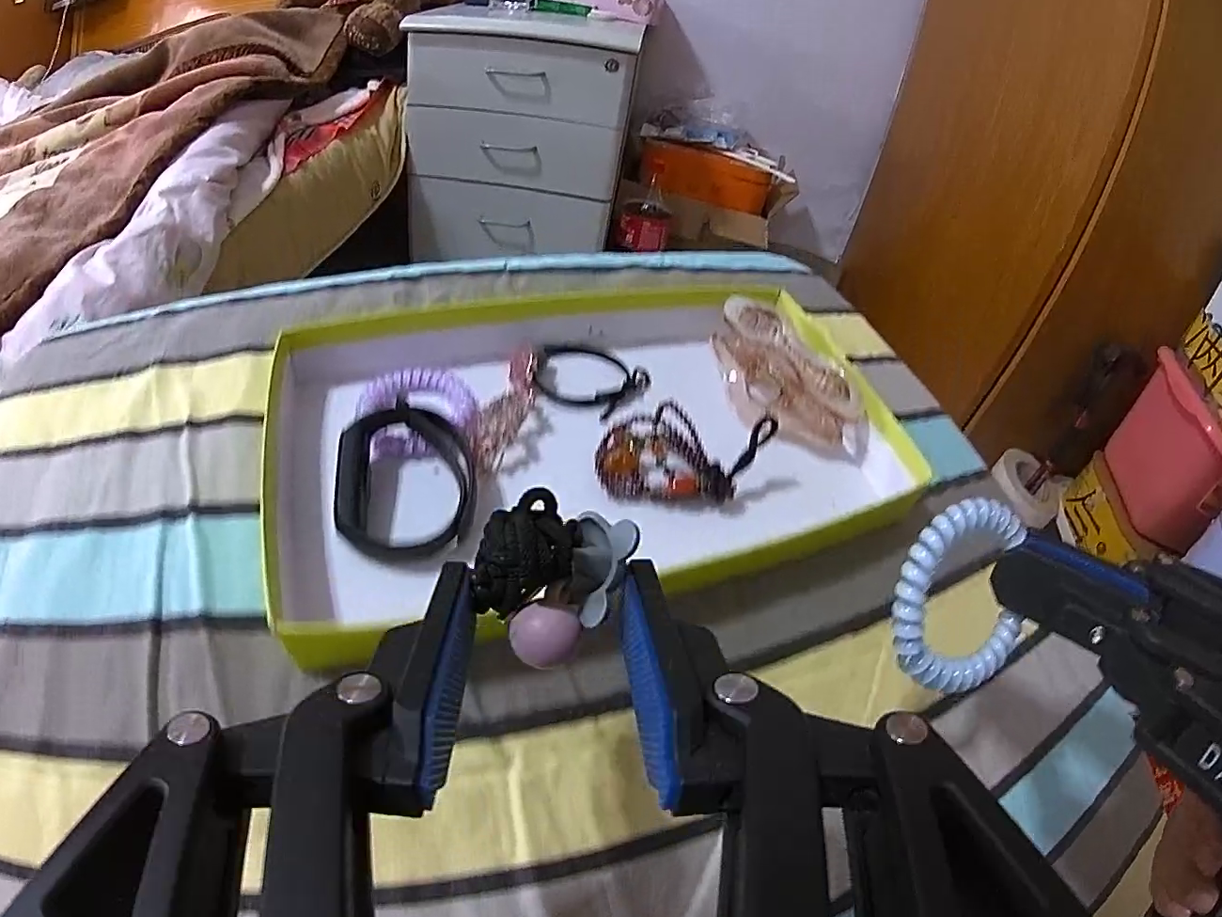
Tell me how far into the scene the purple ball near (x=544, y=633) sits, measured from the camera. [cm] 10.9 cm
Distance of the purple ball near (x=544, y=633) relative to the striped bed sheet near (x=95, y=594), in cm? 19.8 cm
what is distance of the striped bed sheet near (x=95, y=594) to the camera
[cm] 17.7 cm
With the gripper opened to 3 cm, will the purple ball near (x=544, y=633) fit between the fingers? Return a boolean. True
